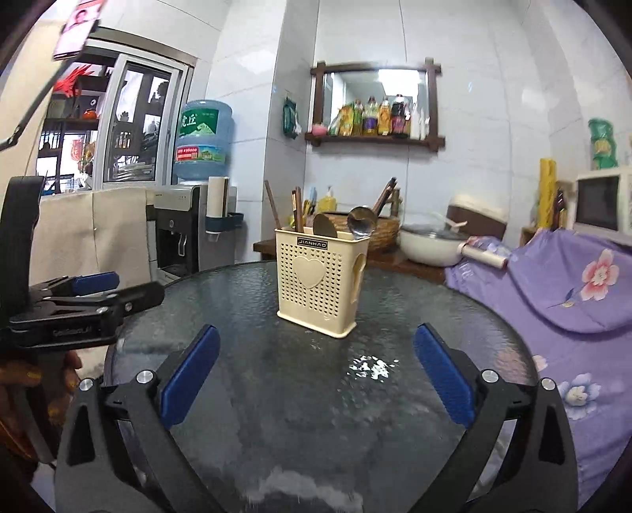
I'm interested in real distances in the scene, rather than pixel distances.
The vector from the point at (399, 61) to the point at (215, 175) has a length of 123.0 centimeters.
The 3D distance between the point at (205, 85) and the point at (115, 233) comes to 99.6 centimeters.
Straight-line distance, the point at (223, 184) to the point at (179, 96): 70.3 centimeters.
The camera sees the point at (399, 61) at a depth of 102.7 centimeters.
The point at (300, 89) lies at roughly 117.1 centimeters from the camera.
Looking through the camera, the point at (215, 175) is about 102.9 centimeters away.
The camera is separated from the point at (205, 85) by 109.6 centimeters.
